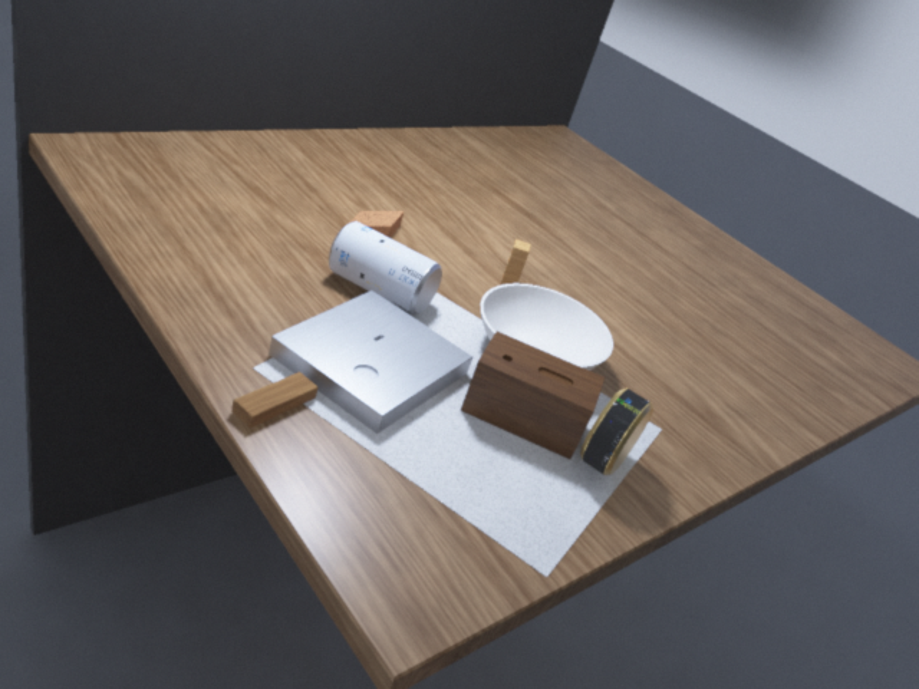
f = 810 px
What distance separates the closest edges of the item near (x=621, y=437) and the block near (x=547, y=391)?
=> 0.7 cm
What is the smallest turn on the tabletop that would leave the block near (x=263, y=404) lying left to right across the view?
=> 50 deg
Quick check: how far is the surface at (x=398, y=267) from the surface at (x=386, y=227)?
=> 16.5 cm
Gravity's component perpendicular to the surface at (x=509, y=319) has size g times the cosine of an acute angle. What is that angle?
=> 40 deg
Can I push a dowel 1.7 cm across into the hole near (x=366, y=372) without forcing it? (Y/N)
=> Y
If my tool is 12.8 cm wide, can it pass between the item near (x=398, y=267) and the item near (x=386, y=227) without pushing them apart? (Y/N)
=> N
